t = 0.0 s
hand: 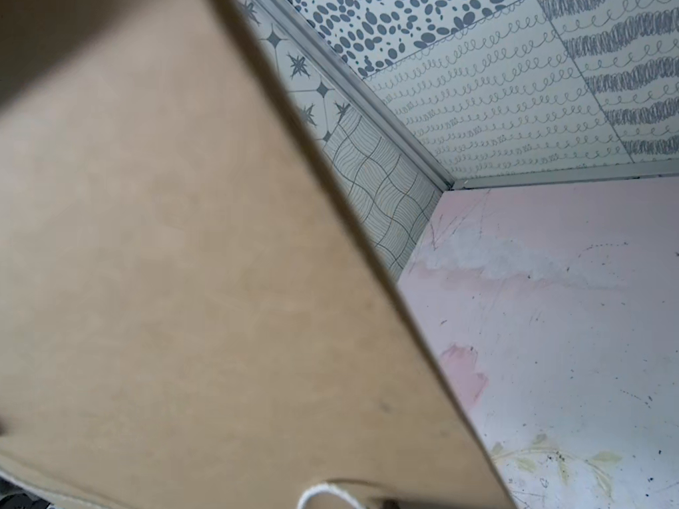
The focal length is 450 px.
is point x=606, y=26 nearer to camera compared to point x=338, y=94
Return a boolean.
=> True
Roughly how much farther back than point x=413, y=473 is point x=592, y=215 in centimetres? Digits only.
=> 52.0
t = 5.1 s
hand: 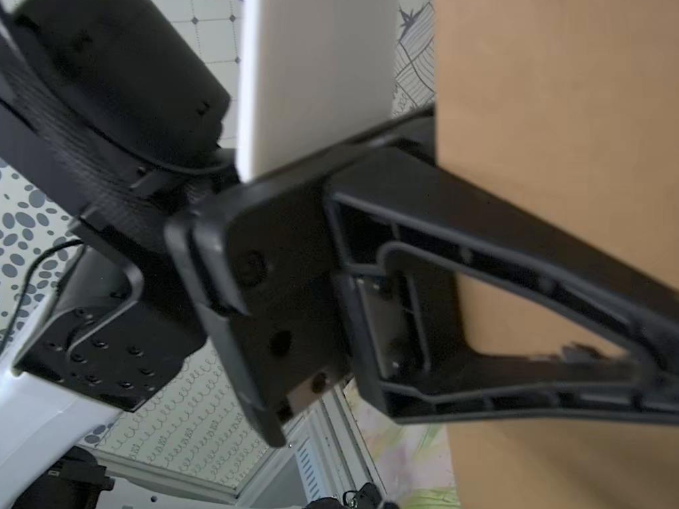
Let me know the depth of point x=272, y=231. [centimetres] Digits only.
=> 9.5
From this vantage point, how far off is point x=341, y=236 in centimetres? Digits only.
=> 9.9
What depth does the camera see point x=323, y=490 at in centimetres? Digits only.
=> 65.9
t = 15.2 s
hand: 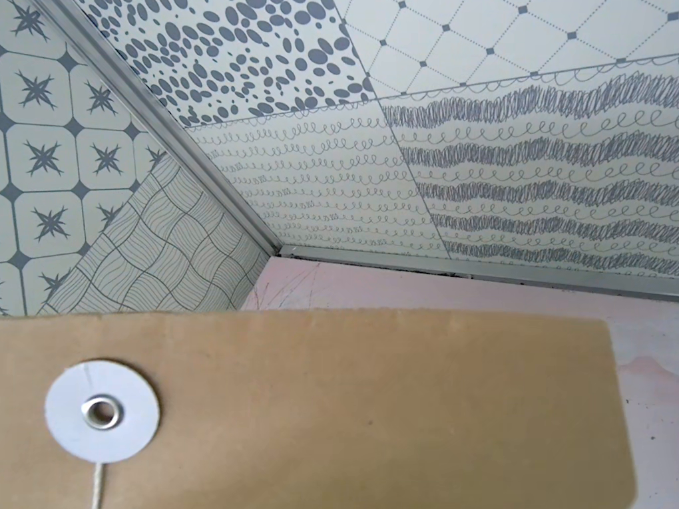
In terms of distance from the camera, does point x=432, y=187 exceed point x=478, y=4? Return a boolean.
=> True
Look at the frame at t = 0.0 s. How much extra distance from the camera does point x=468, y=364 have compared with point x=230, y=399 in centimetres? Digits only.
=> 55.0
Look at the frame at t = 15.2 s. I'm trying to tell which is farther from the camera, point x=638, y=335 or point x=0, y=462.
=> point x=638, y=335
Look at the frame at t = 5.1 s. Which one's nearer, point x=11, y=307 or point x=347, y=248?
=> point x=347, y=248
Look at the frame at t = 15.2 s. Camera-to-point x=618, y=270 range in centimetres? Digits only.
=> 52.9
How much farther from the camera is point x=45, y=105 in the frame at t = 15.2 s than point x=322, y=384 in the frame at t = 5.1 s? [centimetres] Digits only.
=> 50.4
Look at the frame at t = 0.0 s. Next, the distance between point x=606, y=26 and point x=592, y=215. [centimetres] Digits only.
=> 22.6
